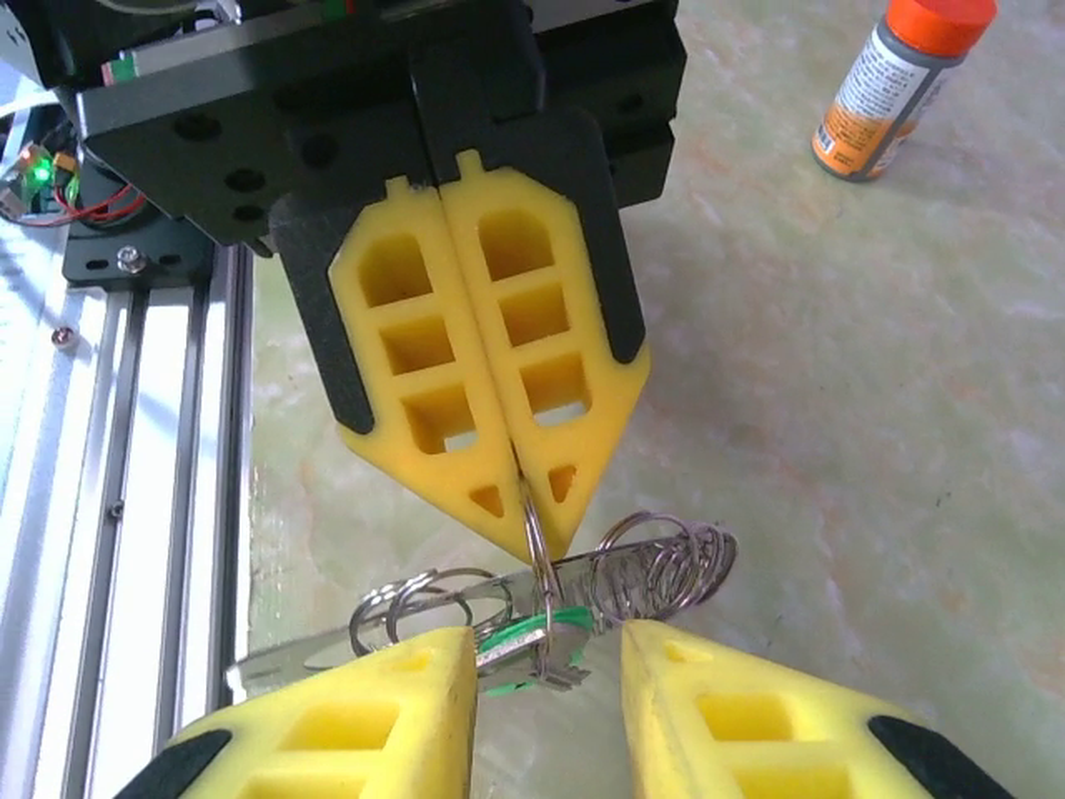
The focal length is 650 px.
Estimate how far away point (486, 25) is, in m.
0.100
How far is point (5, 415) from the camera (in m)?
0.297
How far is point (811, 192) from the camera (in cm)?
42.0
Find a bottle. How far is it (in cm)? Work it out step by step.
Pixel: (919, 42)
Opposite edges: (862, 51), (931, 100)
Span in pixels = √((931 - 862)² + (100 - 51)²) = 85 px
Real span ≈ 4.9 cm
Distance = focal length · real span / span in pixels = 650 · 4.9 / 85 = 37.5 cm
